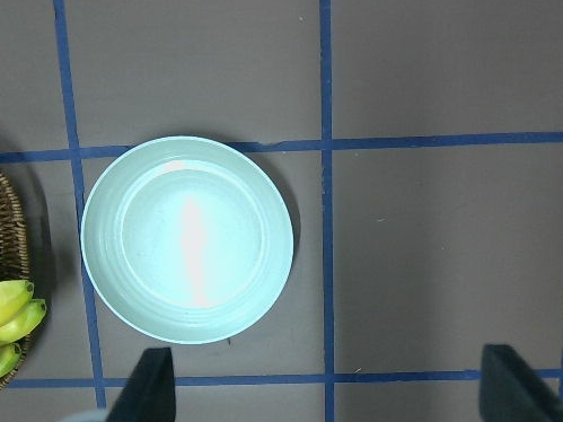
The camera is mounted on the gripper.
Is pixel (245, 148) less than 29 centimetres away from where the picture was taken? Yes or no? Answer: no
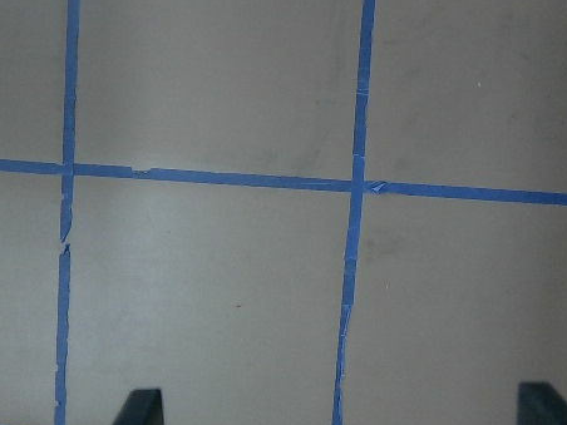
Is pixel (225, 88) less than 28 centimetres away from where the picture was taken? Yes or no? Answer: no
